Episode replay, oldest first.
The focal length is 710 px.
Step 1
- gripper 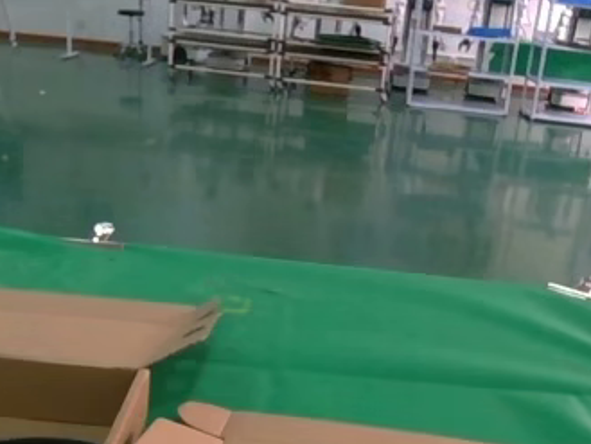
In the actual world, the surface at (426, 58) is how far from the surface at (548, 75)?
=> 0.97 m
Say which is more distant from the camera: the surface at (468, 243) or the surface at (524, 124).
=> the surface at (524, 124)
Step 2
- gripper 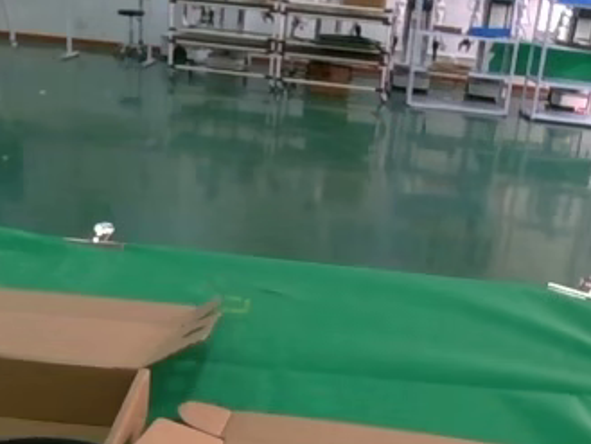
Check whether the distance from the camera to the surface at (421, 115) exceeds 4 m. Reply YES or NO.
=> YES
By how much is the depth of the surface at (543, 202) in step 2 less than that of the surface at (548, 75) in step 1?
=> 1.66 m
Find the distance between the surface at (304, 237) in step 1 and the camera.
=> 3.12 m
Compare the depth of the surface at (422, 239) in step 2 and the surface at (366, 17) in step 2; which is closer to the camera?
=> the surface at (422, 239) in step 2
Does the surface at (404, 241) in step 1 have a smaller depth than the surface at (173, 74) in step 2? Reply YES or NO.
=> YES
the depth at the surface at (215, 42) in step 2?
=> 5.71 m
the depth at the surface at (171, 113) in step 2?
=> 4.84 m
